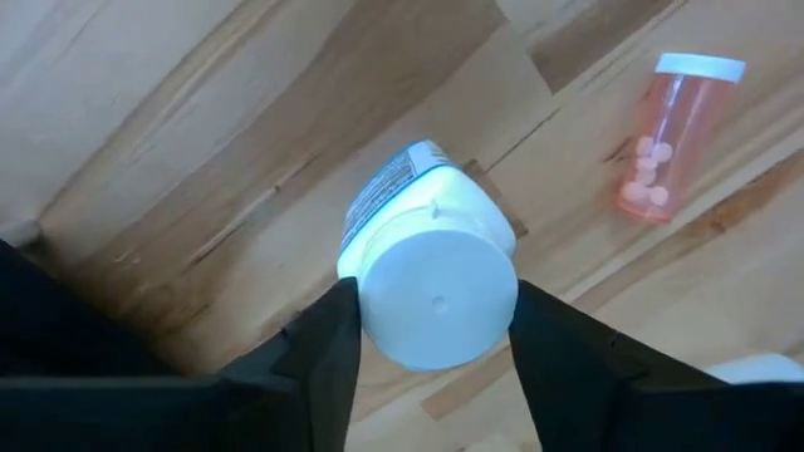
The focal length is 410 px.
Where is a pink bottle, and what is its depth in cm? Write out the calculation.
Location: (696, 79)
Edge pixels: (631, 216), (706, 56)
Size in pixels = sqrt((706 - 631)**2 + (216 - 56)**2) = 177 px
True size ~ 6.5 cm
Distance from the camera = focal length * true size / size in pixels = 410 * 6.5 / 177 = 15.1 cm
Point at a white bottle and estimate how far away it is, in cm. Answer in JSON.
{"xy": [429, 244], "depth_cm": 9.1}
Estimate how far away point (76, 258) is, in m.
0.172
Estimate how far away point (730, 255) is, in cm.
19.0
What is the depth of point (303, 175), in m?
0.165
